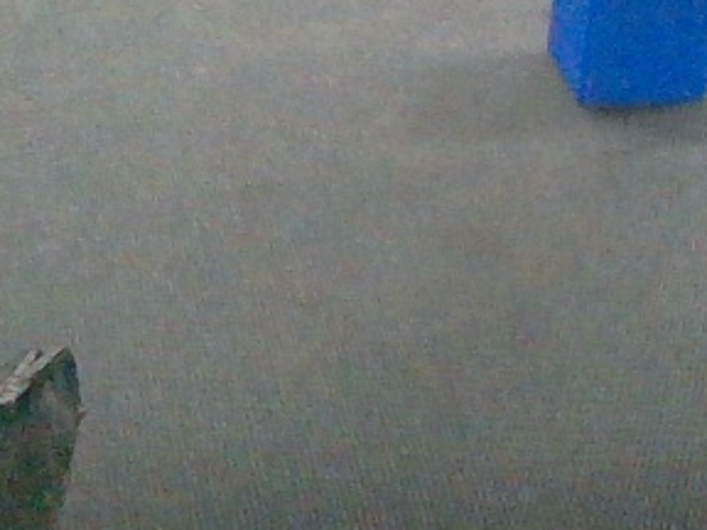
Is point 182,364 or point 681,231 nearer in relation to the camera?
point 182,364

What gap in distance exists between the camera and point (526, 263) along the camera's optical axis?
26.6 cm

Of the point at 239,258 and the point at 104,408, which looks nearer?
the point at 104,408

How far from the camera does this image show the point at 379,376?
0.237m

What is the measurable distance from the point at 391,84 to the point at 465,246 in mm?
98

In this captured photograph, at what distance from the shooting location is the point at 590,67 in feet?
1.061

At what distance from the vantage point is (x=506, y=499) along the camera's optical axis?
0.700 feet

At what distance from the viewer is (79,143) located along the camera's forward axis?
0.321 m

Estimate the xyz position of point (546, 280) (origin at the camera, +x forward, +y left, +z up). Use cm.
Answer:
(26.1, -5.1, -0.4)

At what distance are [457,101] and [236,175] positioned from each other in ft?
0.275

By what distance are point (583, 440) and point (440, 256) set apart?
6.9 cm

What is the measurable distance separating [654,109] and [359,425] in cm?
16.9

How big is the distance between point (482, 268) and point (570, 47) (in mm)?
112

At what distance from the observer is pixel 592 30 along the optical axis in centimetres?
31.6

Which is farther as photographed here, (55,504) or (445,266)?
(445,266)

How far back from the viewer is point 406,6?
0.407 metres

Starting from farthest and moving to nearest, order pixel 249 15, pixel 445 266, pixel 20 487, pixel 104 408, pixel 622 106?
pixel 249 15 > pixel 622 106 > pixel 445 266 > pixel 104 408 > pixel 20 487

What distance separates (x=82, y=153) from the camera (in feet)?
1.036

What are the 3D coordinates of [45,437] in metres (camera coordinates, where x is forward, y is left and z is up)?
(0.093, 0.028, -0.016)

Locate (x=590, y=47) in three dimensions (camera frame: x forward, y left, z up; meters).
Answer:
(0.319, -0.078, 0.072)

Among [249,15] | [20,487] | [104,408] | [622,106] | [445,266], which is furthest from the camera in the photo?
[249,15]

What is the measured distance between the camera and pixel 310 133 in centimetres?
32.3

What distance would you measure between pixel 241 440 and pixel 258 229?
0.075 metres
